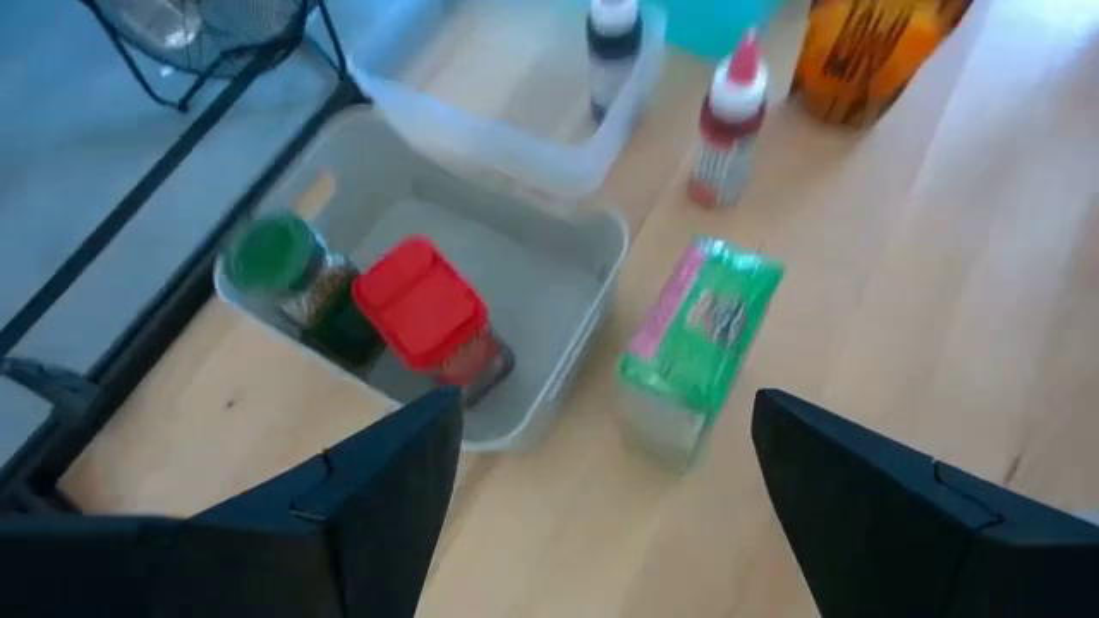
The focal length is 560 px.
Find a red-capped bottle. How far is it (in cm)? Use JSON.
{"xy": [734, 105], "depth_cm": 28.7}
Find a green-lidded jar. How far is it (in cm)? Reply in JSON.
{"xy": [284, 266], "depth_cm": 25.3}
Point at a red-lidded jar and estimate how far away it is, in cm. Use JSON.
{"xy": [425, 309], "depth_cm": 26.7}
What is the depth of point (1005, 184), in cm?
34.9
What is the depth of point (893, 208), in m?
0.35
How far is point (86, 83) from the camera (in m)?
1.74
